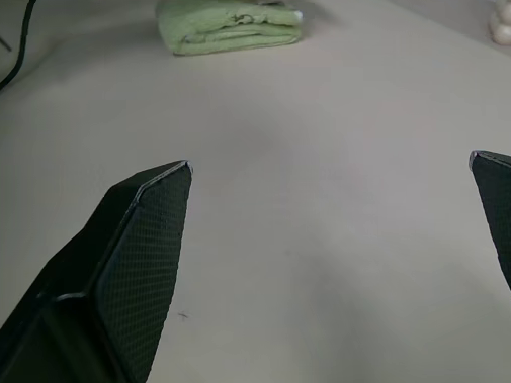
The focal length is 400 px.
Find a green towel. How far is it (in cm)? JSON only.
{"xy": [209, 17], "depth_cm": 45.2}
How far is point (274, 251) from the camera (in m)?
0.240
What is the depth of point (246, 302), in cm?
21.3
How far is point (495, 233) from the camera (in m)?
0.091
